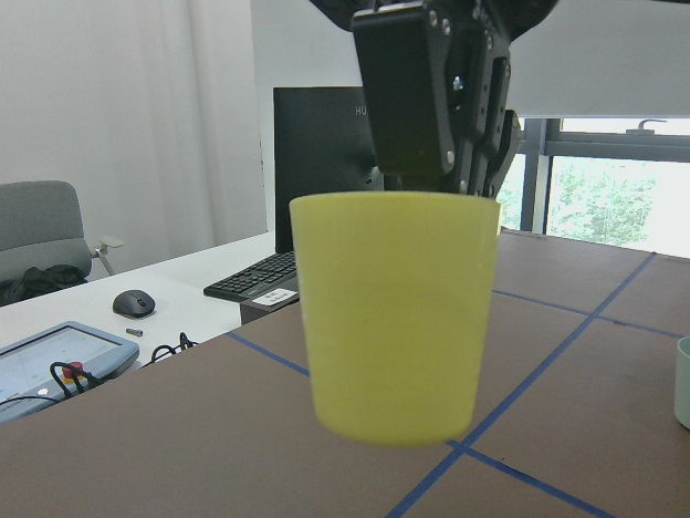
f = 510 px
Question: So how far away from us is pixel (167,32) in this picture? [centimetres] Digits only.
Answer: 239.4

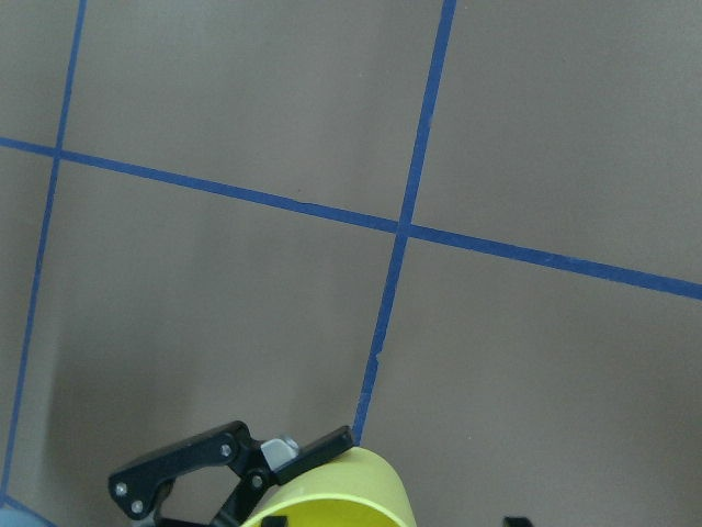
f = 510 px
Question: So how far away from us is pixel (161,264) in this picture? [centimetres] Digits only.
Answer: 49.3

